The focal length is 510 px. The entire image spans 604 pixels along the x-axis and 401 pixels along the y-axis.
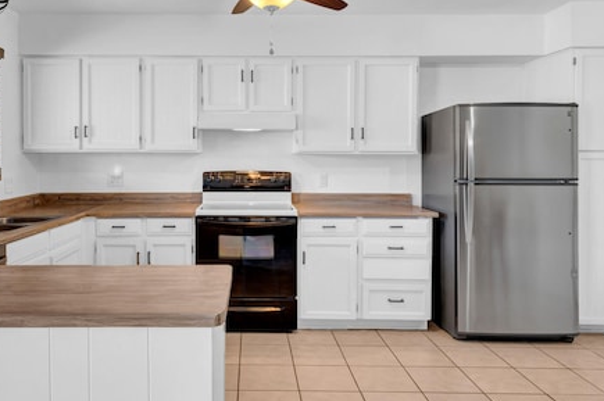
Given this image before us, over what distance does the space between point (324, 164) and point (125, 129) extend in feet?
5.37

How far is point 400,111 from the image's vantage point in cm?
397

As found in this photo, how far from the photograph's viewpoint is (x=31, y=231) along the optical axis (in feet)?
8.57

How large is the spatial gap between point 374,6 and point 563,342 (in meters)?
2.67

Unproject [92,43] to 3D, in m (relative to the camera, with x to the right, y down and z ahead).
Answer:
(-1.60, -1.20, 3.67)

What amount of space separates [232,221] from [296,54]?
4.47 feet

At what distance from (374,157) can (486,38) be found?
124 cm

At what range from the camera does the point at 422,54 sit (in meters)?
3.95

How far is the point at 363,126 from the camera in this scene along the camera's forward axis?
13.0 feet

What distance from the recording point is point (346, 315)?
12.4 ft

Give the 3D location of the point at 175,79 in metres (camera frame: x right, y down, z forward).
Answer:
(-0.97, -0.93, 3.78)

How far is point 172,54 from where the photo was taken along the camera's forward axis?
12.3 feet

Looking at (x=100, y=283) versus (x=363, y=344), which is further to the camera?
(x=363, y=344)

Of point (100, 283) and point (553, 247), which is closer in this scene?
point (100, 283)

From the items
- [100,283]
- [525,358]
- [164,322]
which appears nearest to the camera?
[164,322]

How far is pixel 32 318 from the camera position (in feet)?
3.91

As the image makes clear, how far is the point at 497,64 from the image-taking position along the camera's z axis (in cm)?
432

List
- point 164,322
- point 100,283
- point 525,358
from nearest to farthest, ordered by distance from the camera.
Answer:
1. point 164,322
2. point 100,283
3. point 525,358

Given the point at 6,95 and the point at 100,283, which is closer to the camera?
the point at 100,283

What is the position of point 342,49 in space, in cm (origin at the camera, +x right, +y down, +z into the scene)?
(30, -116, 387)

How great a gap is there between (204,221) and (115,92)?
4.04 ft

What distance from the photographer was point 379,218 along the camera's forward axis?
3.76 metres

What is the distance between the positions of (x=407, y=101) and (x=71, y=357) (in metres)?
3.27
